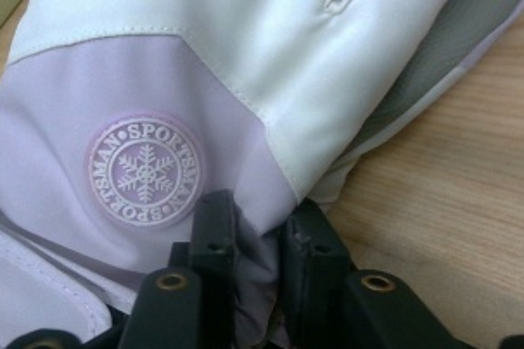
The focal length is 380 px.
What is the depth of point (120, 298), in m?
0.097
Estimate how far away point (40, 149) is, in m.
0.102
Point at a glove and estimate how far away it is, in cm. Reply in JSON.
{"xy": [173, 99], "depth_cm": 9.2}
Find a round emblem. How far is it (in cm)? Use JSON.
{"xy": [146, 175], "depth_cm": 9.6}
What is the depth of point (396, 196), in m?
0.121
